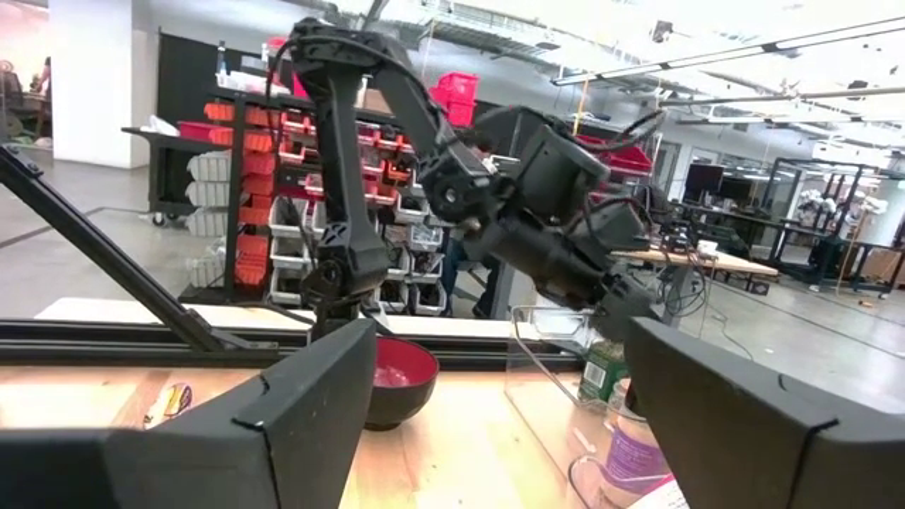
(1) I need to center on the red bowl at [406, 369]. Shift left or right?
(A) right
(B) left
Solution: B
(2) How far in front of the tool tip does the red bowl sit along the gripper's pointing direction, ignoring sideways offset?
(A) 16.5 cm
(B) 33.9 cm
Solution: B
